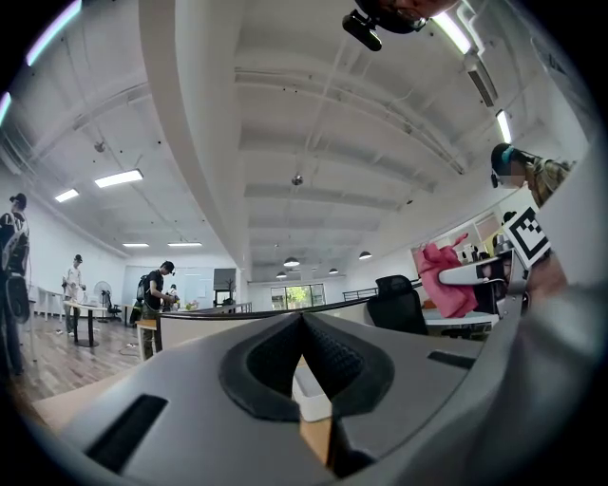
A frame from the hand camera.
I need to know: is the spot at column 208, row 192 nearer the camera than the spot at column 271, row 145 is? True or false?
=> True
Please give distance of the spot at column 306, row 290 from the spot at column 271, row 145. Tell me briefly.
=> Estimated: 5.37 m.
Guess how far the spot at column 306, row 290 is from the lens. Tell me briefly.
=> Maybe 5.97 m.
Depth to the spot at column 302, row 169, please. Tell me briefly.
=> Approximately 2.91 m.
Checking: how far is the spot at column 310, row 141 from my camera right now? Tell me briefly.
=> Maybe 2.30 m.
